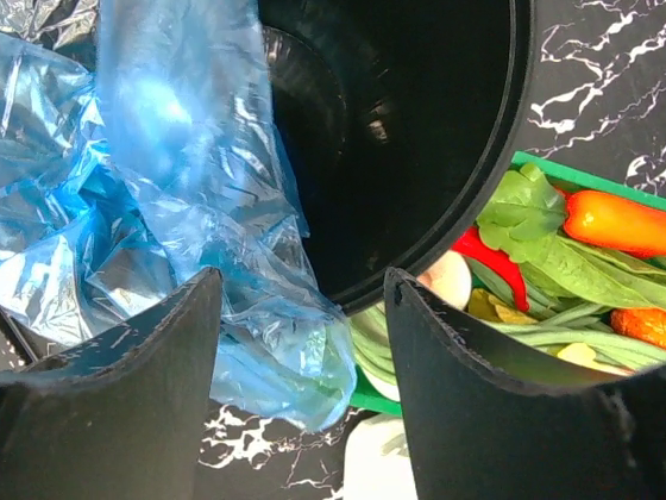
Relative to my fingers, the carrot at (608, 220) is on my right.
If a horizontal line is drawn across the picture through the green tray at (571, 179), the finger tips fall below it.
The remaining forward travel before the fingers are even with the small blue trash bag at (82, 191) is 32 mm.
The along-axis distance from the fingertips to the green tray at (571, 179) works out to 202 mm.
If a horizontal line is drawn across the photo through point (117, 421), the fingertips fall above it.
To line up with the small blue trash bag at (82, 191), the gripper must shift left.
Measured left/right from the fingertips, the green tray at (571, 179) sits 228 mm right.
